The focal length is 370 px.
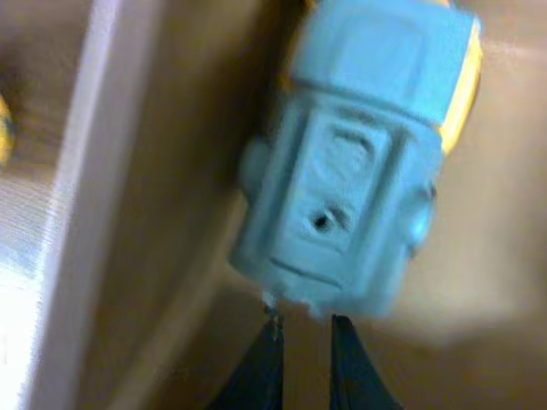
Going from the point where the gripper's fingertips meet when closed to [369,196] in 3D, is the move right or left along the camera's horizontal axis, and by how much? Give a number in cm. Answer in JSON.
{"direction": "right", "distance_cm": 1.7}

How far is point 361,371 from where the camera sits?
0.065 m

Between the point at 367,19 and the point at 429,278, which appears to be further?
the point at 429,278

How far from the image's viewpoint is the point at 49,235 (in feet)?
0.592

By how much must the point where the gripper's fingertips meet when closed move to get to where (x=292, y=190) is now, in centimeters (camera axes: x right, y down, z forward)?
(-0.1, -3.8, -0.8)

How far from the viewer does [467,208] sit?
145mm

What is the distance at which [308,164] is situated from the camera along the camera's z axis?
0.086 m

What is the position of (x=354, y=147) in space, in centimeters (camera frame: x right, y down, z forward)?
(1.9, -1.4, 8.6)

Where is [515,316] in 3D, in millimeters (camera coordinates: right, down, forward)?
(96, 44, 139)

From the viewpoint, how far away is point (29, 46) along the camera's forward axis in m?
0.182

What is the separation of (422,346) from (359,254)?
0.084 m

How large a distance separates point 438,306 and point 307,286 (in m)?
0.085

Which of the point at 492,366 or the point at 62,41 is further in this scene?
the point at 62,41

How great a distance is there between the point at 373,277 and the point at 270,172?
3.5cm

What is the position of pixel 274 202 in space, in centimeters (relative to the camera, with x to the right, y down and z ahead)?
(0.0, -0.1, 8.8)

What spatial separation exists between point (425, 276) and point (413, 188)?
2.88 inches

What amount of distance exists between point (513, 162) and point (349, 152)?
0.097 metres

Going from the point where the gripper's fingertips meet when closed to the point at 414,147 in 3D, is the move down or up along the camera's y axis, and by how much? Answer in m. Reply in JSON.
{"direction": "up", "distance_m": 0.048}

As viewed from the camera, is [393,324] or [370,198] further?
[393,324]

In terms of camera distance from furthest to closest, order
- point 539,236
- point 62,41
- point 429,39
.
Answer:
point 62,41
point 539,236
point 429,39

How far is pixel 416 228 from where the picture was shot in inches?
3.48

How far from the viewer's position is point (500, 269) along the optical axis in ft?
0.465

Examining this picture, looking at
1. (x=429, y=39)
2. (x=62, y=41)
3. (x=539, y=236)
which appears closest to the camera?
(x=429, y=39)

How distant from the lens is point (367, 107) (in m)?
0.085

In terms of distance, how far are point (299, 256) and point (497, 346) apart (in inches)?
4.21

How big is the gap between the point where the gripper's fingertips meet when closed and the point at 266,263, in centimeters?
2.3

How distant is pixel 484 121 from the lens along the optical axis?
5.66 inches
